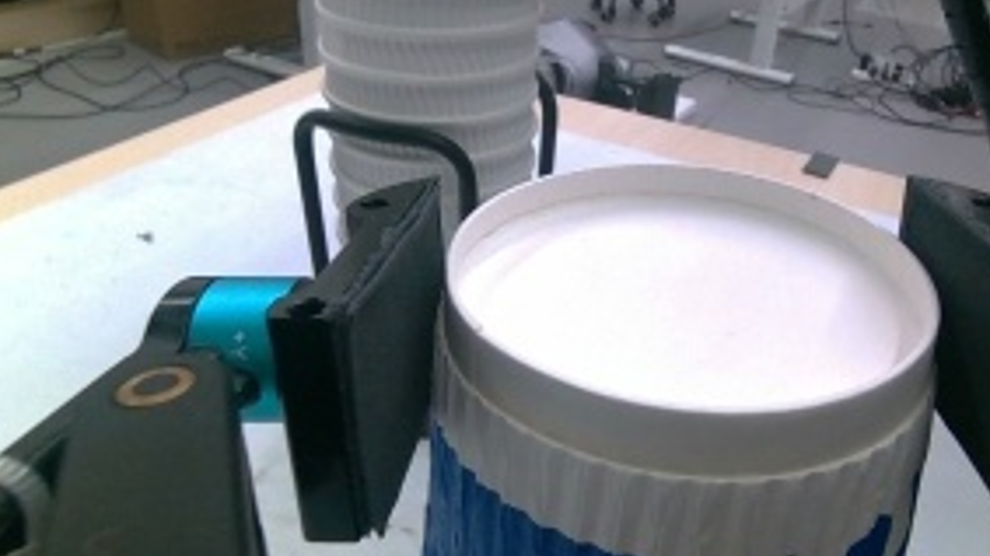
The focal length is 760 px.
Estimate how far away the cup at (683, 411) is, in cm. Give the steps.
True span ~ 5.5 cm
Opposite edges: (434, 396), (930, 427)
Span in the image = sqrt((930 - 434)**2 + (427 - 396)**2) = 497 px
Distance = focal length * true span / span in the image = 760 * 5.5 / 497 = 8.4 cm
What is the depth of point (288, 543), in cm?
25.4
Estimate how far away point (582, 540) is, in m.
0.07
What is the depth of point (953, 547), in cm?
28.3
